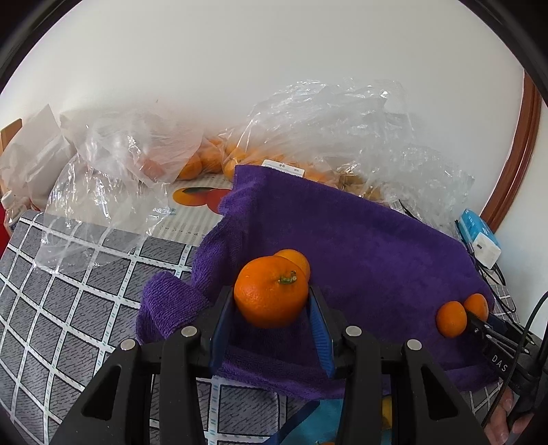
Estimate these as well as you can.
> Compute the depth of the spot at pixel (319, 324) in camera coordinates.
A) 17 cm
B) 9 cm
B)
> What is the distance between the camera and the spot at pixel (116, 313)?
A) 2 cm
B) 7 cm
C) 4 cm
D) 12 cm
D)
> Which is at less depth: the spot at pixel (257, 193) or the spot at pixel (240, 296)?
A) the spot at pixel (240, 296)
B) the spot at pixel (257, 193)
A)
